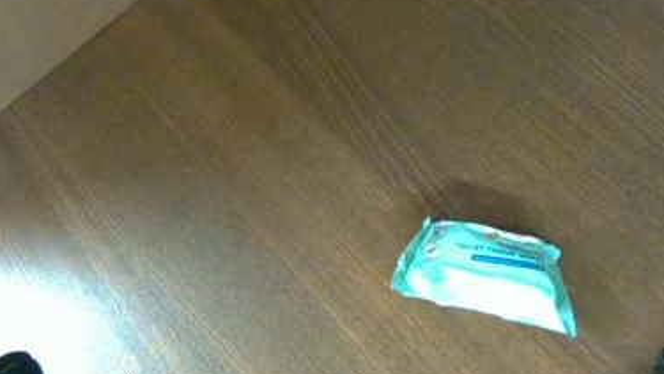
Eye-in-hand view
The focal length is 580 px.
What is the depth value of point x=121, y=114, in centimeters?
51.9 centimeters.
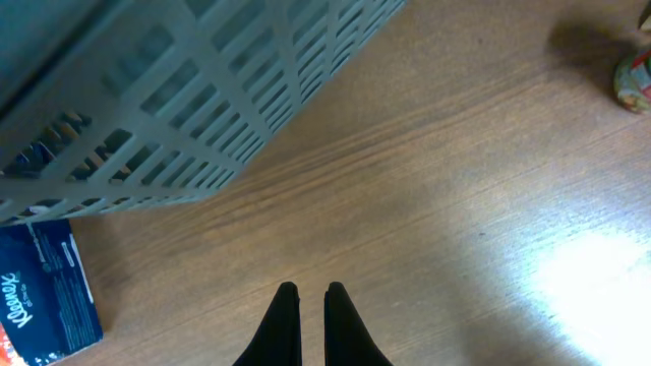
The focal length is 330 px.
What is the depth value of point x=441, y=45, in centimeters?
34.4 centimeters.
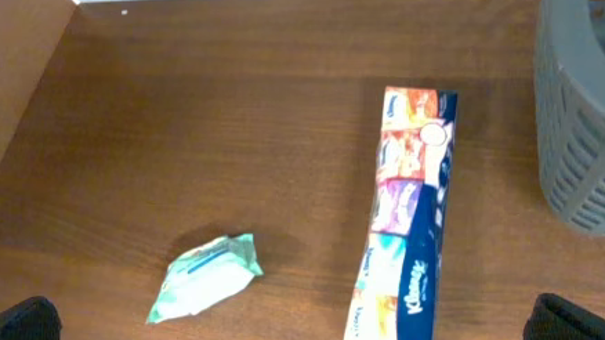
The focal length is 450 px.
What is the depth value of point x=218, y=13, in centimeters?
67.5 centimeters.
